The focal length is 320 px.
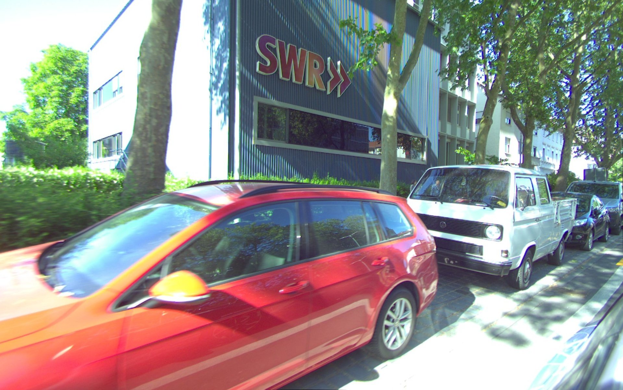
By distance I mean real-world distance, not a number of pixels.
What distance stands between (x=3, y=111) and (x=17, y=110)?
1.33 metres

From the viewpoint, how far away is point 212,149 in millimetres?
13240

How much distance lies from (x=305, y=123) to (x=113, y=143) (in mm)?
16299

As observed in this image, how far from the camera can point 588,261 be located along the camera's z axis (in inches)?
281

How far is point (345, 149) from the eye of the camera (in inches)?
665

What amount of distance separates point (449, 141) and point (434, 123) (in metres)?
6.38

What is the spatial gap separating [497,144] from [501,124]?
215 centimetres

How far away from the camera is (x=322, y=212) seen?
3.01 m

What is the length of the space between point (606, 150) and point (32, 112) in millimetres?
58717

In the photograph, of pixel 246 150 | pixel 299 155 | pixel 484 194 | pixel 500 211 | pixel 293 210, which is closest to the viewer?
pixel 293 210

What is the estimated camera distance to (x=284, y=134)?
1477cm

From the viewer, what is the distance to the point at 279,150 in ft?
46.2

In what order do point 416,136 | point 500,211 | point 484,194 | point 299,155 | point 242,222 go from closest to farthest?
1. point 242,222
2. point 500,211
3. point 484,194
4. point 299,155
5. point 416,136

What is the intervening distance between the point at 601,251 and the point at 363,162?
35.7 ft

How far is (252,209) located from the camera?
6.86ft

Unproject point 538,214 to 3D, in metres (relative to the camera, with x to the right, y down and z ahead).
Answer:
(3.58, 0.35, 4.99)

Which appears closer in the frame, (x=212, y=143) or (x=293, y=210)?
(x=293, y=210)

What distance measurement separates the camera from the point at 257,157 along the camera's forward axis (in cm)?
1334

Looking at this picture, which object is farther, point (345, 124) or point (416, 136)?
point (416, 136)

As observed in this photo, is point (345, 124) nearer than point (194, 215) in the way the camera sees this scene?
No

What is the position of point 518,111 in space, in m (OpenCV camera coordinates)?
(10.56, -3.84, 16.13)

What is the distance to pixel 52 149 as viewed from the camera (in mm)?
15315

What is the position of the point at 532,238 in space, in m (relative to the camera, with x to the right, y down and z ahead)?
(3.47, 0.70, 4.95)
